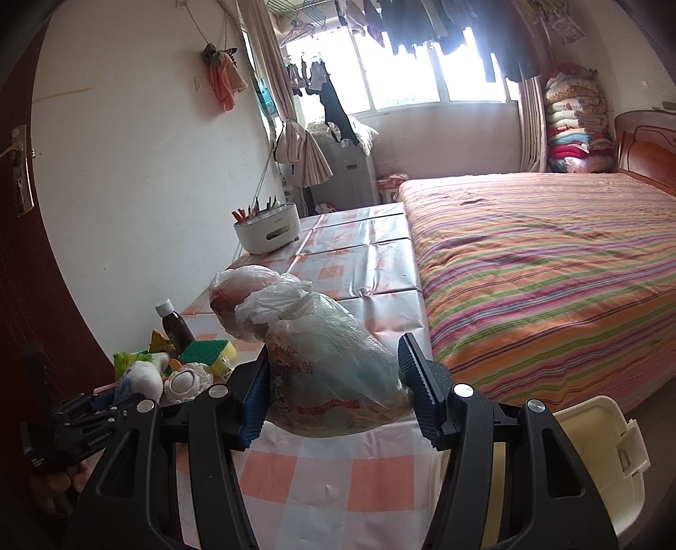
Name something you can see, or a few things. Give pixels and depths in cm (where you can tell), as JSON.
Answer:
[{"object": "toy", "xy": [142, 378], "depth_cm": 21.8}, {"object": "striped bed", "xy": [549, 262], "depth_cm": 36.8}, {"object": "cream bin", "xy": [592, 466]}]

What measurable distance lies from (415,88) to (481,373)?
281.8 centimetres

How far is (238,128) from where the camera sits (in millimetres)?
1208

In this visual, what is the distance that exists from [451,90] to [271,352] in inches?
118.64

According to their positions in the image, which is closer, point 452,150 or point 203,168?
point 203,168

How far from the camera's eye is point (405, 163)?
2.446 meters

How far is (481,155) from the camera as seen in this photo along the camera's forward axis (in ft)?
7.280

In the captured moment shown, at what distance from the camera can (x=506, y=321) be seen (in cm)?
29.9

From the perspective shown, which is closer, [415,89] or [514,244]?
[514,244]

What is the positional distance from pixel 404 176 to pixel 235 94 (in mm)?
1676

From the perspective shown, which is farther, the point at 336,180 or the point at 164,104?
the point at 336,180

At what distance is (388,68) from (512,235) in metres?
2.553

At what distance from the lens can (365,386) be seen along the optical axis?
85mm

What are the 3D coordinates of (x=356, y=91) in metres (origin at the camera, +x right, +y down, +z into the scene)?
(0.173, -1.924, 2.185)

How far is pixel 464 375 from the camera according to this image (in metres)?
0.282

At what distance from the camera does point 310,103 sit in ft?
6.494

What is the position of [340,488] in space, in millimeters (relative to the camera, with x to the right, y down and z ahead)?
(1, 188, 176)

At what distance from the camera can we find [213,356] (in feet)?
1.129
